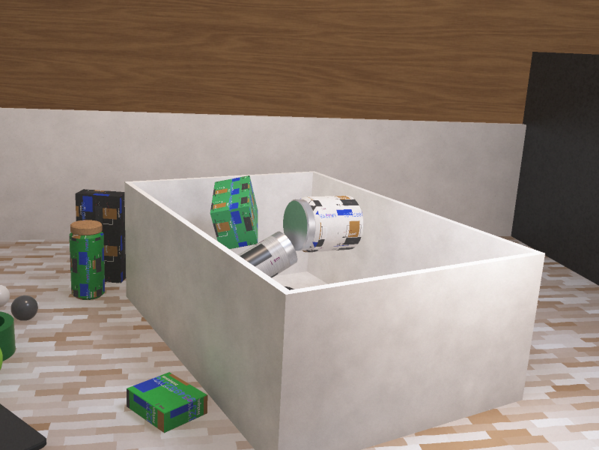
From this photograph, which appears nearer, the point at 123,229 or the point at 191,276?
the point at 191,276

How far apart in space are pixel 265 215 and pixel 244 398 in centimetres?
58.2

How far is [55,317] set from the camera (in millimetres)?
1152

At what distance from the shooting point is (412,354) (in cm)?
82.5

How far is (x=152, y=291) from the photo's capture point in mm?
1115

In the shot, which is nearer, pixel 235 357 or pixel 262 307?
pixel 262 307

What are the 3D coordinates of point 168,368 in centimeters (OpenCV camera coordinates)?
(-19.4, 21.3, 99.6)

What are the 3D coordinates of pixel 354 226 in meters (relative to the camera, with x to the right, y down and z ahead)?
(0.087, 0.003, 1.065)

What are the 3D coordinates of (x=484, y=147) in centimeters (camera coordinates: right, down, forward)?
(48.0, -20.1, 174.2)

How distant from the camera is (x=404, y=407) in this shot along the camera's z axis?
0.841m

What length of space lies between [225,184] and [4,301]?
1.440 ft

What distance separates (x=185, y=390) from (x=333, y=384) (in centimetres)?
22.1

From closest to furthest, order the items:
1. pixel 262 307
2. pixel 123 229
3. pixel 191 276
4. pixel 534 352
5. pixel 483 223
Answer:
pixel 262 307 → pixel 191 276 → pixel 534 352 → pixel 123 229 → pixel 483 223

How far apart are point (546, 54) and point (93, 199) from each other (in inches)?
44.72

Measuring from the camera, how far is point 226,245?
1081mm

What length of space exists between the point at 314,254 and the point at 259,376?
25.52 inches

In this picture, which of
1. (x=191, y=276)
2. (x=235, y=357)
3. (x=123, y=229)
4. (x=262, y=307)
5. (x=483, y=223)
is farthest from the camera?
(x=483, y=223)

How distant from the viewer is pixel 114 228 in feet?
4.255

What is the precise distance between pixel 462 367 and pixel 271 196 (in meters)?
0.599

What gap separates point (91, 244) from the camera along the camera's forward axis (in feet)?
3.953

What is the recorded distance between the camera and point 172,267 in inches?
39.95

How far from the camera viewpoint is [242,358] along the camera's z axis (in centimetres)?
81.7

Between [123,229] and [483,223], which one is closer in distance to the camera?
[123,229]
